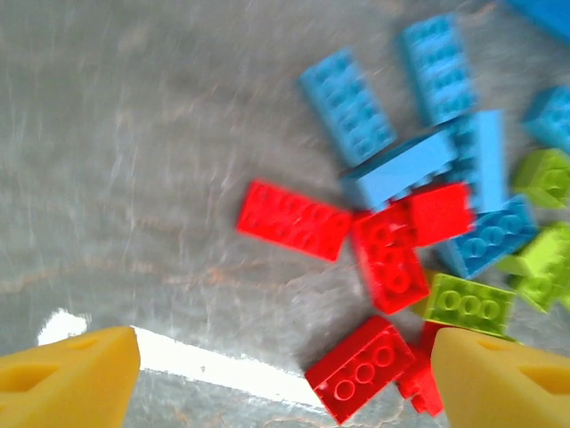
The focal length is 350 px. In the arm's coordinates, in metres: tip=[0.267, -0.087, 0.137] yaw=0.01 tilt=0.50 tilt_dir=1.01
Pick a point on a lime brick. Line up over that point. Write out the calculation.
Lime brick: at (541, 177)
Going straight down, the gripper lands at: (229, 264)
Offset right in the picture ≈ 0.218 m
Offset up in the picture ≈ 0.053 m
Picture right, in the arm's axes = (cos(yaw), sin(yaw)) = (cos(0.01), sin(0.01)) = (1.000, 0.010)
Picture up, in the arm's axes = (-sin(yaw), cos(yaw)) = (-0.010, 1.000)
Move = offset right · picture right + offset up · picture up = 0.218 · (1.000, 0.010) + 0.053 · (-0.010, 1.000) = (0.217, 0.055) m
Goal = tip + move = (0.267, -0.087) + (0.217, 0.055) = (0.484, -0.032) m
Length of the move = √(0.217² + 0.055²) = 0.224 m
Already lined up (within 0.02 m)? 0.224 ≥ 0.02, so no
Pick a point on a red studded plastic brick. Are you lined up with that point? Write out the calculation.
Red studded plastic brick: at (280, 216)
Going straight down, the gripper lands at: (229, 264)
Offset right in the picture ≈ 0.027 m
Offset up in the picture ≈ 0.030 m
Picture right, in the arm's axes = (cos(yaw), sin(yaw)) = (cos(0.01), sin(0.01)) = (1.000, 0.010)
Picture up, in the arm's axes = (-sin(yaw), cos(yaw)) = (-0.010, 1.000)
Move = offset right · picture right + offset up · picture up = 0.027 · (1.000, 0.010) + 0.030 · (-0.010, 1.000) = (0.027, 0.030) m
Goal = tip + move = (0.267, -0.087) + (0.027, 0.030) = (0.294, -0.057) m
Length of the move = √(0.027² + 0.030²) = 0.040 m
Lined up (within 0.02 m)? 0.040 ≥ 0.02, so no
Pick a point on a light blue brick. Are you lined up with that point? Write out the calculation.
Light blue brick: at (335, 86)
Going straight down, the gripper lands at: (229, 264)
Offset right in the picture ≈ 0.061 m
Offset up in the picture ≈ 0.105 m
Picture right, in the arm's axes = (cos(yaw), sin(yaw)) = (cos(0.01), sin(0.01)) = (1.000, 0.010)
Picture up, in the arm's axes = (-sin(yaw), cos(yaw)) = (-0.010, 1.000)
Move = offset right · picture right + offset up · picture up = 0.061 · (1.000, 0.010) + 0.105 · (-0.010, 1.000) = (0.060, 0.106) m
Goal = tip + move = (0.267, -0.087) + (0.060, 0.106) = (0.327, 0.019) m
Length of the move = √(0.060² + 0.106²) = 0.122 m
Lined up (within 0.02 m)? 0.122 ≥ 0.02, so no
